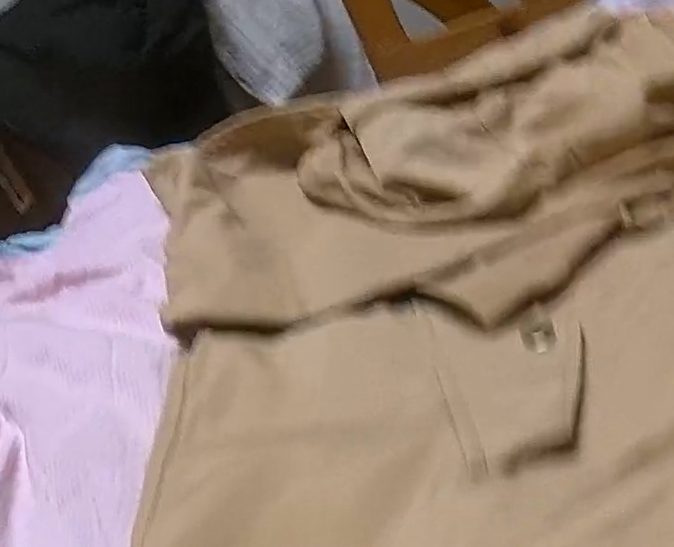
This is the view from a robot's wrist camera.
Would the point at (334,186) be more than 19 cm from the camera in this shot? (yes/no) yes
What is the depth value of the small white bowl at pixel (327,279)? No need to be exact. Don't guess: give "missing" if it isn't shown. missing
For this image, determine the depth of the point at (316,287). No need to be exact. about 37 cm
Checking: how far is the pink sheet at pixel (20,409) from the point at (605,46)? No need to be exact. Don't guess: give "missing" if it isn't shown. about 47 cm
